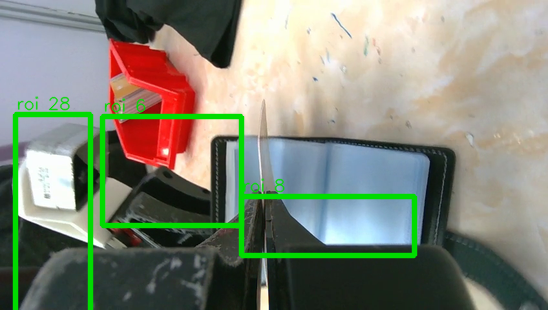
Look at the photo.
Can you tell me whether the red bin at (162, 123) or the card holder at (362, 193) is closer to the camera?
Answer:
the card holder
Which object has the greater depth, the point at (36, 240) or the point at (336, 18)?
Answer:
the point at (36, 240)
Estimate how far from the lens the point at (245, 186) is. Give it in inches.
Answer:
7.4 inches
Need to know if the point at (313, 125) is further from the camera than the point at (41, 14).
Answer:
no
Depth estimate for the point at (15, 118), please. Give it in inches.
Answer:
25.6 inches
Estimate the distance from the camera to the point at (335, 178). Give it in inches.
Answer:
6.7 inches
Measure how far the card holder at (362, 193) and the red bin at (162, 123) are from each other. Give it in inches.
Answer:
11.5 inches
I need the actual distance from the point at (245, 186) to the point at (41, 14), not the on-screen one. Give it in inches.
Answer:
31.9 inches
